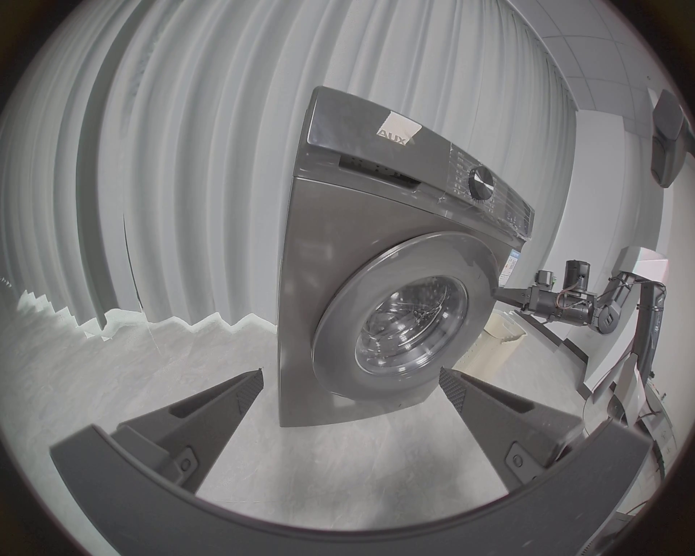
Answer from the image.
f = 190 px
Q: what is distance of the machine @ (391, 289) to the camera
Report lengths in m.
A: 0.329 metres
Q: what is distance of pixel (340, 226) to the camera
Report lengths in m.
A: 0.252 metres
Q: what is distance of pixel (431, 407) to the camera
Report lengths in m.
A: 0.685 metres
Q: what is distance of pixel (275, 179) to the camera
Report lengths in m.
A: 0.620 metres
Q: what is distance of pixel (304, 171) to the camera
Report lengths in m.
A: 0.206 metres
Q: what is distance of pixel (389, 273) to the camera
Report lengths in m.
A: 0.315 metres
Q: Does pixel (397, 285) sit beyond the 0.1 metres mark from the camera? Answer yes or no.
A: Yes
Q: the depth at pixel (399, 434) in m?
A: 0.560 metres
